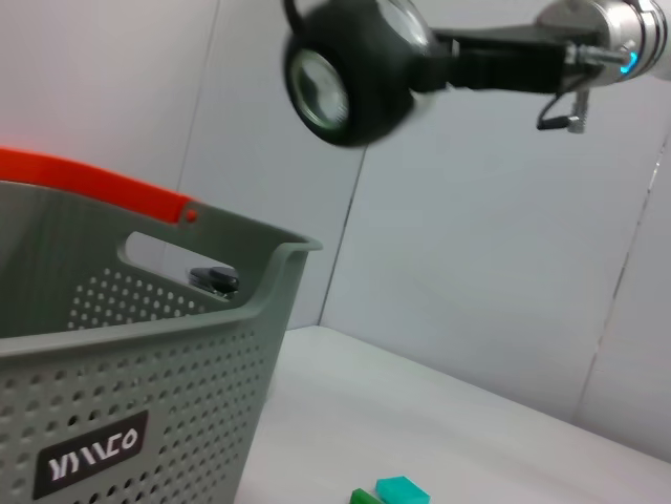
The point at 657,402 has a depth from the camera of 83.4 cm.
The segment joining the point at 467,228 and the point at 509,376 has a length of 21.8 cm.
The range from the camera to the point at 467,228 is 92.6 cm.
The picture puts the point at 509,376 at a depth of 90.6 cm.
From the camera's viewpoint, the farther of the point at 185,372 and the point at 253,243 is the point at 253,243.
From the point at 185,372 to the point at 60,399 it is 7.3 cm.
Measured from the camera, the point at 169,434 is 31.2 cm away.
Along the camera's viewing axis, the point at 60,399 is 24.1 cm out.
